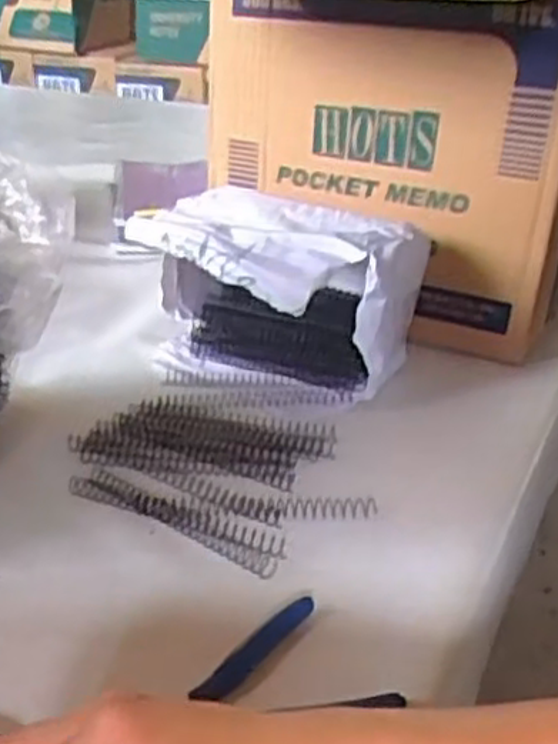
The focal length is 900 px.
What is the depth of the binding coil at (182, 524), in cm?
56.4
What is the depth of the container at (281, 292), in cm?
70.4
